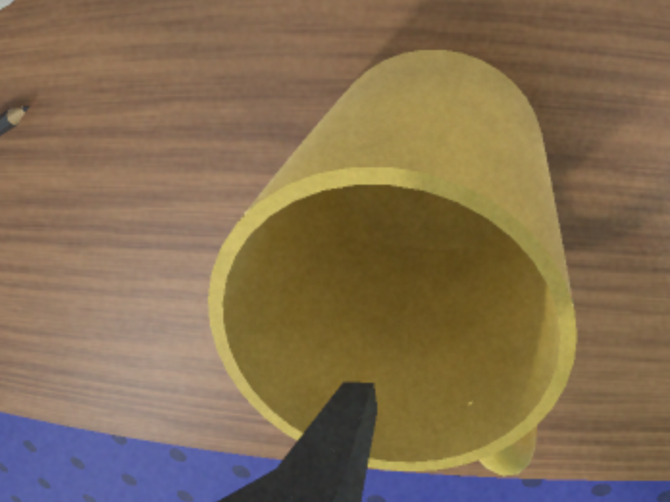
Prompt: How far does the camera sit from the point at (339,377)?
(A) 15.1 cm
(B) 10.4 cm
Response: A

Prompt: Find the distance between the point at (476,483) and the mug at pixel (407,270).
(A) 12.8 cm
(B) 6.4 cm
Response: A

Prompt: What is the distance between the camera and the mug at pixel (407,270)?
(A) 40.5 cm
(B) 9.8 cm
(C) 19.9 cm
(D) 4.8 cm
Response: C

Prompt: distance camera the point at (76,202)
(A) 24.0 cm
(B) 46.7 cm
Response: A

